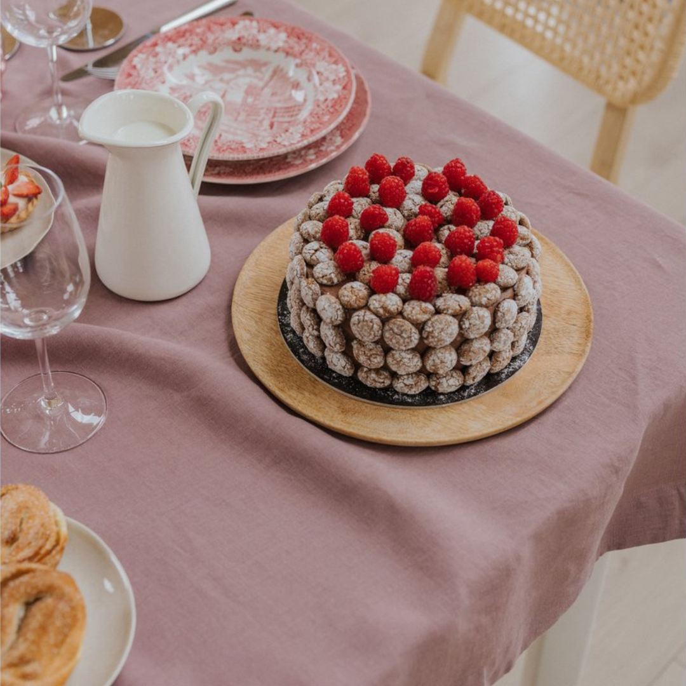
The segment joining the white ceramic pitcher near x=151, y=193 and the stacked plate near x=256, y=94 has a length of 0.33m.
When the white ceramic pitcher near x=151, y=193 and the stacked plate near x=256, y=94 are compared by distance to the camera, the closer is the white ceramic pitcher.
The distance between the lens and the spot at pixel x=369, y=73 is 1.60m.
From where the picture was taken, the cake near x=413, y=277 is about 1.16m away.
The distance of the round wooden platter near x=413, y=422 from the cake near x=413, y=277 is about 0.13m.
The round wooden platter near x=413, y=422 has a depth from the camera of 1.19m.
